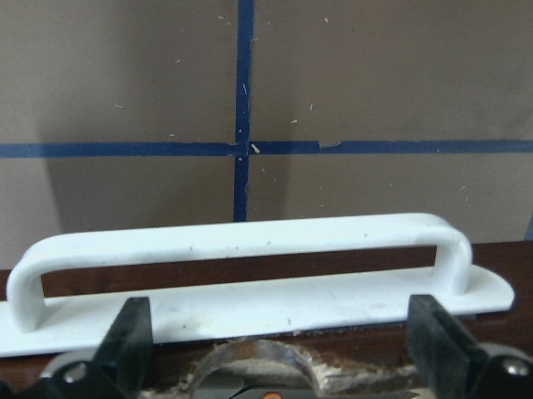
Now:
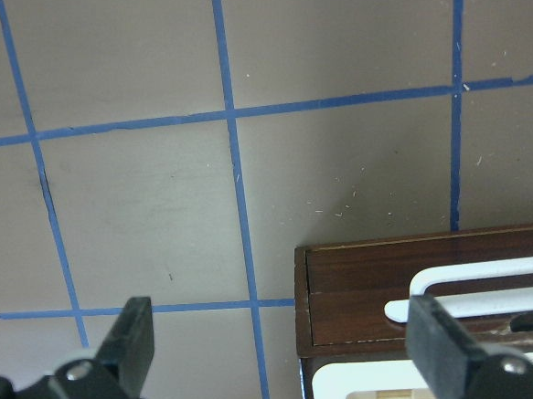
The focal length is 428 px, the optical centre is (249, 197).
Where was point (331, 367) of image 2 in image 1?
out of view
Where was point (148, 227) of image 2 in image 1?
out of view
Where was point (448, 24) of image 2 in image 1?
[230, 53]
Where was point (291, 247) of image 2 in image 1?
hidden
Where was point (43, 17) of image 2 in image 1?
out of view
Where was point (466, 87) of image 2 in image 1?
[255, 148]
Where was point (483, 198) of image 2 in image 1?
hidden
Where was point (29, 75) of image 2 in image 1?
out of view
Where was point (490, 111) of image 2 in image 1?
[287, 184]
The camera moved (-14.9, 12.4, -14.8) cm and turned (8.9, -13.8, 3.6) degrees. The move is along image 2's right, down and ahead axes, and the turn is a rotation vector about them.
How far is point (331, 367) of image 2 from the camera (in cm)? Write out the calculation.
In image 1: out of view, so can't triangulate
Depth ≈ 29.7 cm
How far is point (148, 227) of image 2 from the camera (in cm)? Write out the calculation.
In image 1: out of view, so can't triangulate
Depth ≈ 52.0 cm
